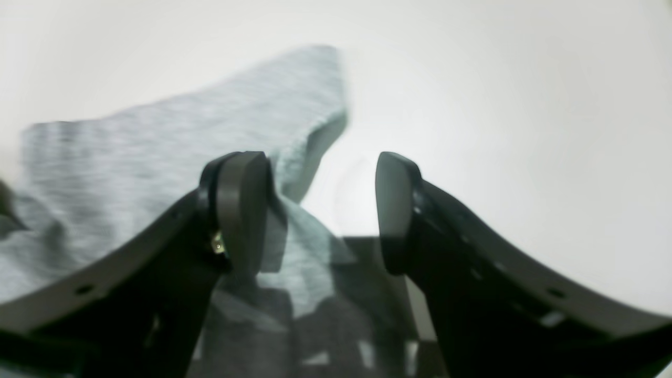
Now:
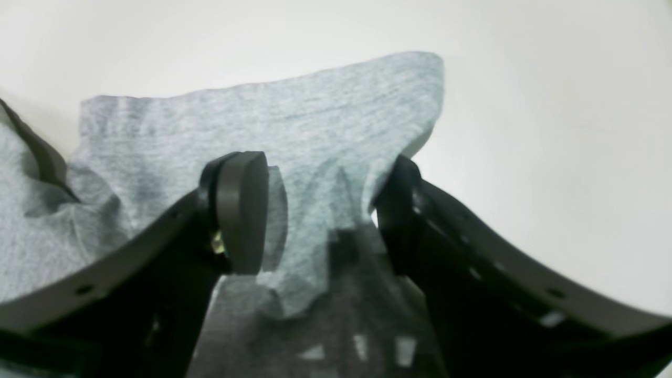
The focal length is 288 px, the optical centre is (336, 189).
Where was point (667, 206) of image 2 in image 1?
[594, 171]
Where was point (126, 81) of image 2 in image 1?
[74, 110]
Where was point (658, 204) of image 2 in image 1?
[585, 170]
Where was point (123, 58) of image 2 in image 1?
[70, 88]
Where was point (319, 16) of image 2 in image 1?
[252, 29]
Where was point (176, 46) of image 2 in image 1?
[119, 71]
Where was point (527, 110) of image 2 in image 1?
[453, 95]
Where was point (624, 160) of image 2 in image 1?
[548, 132]
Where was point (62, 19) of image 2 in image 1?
[10, 57]
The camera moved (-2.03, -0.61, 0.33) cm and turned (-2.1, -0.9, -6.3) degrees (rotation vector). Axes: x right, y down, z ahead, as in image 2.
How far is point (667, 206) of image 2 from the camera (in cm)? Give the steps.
In image 1: (594, 171)
Lens distortion: too large to triangulate
Depth ≈ 9.9 cm
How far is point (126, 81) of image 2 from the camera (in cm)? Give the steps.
In image 1: (74, 110)
Lens distortion: small
Corrected for the turn = (74, 110) rotated by (2.1, 0.9, 6.3) degrees = (90, 72)
Disparity in x = 90 - 126 = -36 px
Pixels from centre = 90 - 336 = -246 px
Depth = (focal length × move right - pixels from centre × move ahead) / disparity = (288 × (-2.03) - (-246) × 0.33) / (-36) = (-584.64 - (-81.18)) / (-36) = -503.46 / (-36) = 14.0 cm
